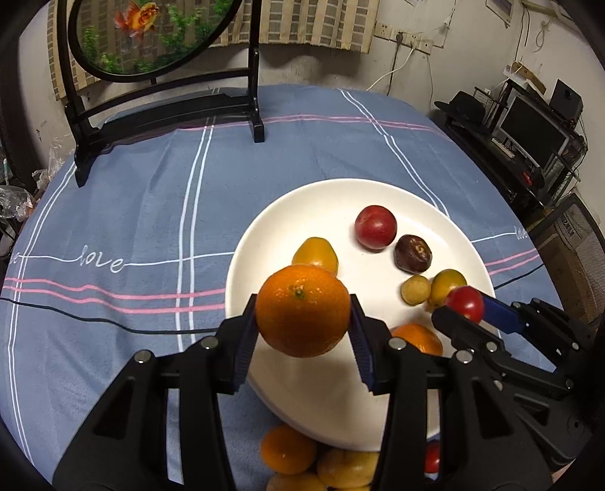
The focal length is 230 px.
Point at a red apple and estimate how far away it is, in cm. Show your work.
Pixel: (374, 224)
Opposite edges: (360, 212), (390, 242)
Size in the image = sqrt((390 - 360)**2 + (242 - 212)**2) = 42 px
Actual size ~ 4.0 cm
Depth = focal length * actual size / size in the image = 230 * 4.0 / 42 = 21.9 cm
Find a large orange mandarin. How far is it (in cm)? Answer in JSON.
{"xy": [303, 307], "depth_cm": 9.2}
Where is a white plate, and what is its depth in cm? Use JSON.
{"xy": [320, 396], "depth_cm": 14.1}
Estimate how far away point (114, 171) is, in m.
0.27
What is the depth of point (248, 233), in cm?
18.8
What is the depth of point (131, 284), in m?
0.18
